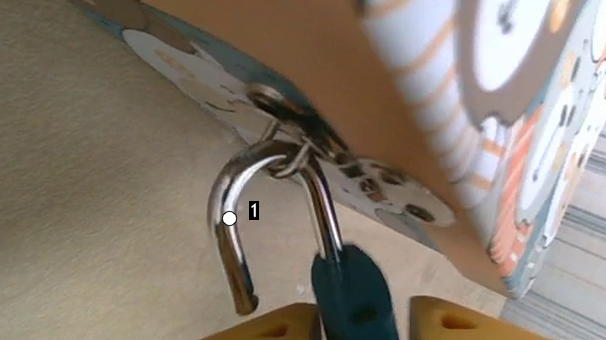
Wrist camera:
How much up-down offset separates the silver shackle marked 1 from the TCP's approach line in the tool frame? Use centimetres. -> 2.1 cm up
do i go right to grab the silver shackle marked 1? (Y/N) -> N
